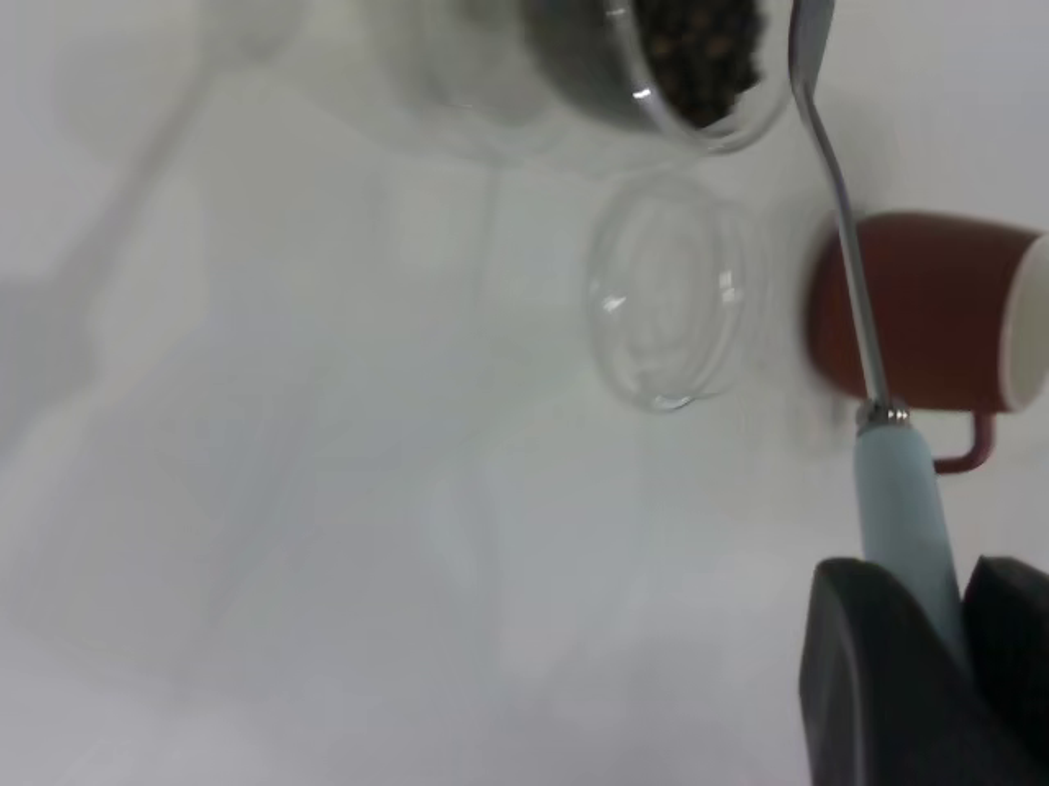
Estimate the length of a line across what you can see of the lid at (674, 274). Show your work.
True size ~ 9.1 cm
Edge pixels: (658, 411), (686, 175)
Size in pixels = sqrt((686 - 658)**2 + (411 - 175)**2) = 238 px
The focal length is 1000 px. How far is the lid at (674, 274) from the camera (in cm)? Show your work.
Depth = focal length * true size / size in pixels = 1000 * 9.1 / 238 = 38.2 cm
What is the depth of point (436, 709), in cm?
33.3
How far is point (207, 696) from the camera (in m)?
0.268
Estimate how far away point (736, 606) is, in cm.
46.7
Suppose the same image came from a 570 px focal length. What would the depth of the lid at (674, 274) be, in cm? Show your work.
Depth = focal length * true size / size in pixels = 570 * 9.1 / 238 = 21.8 cm
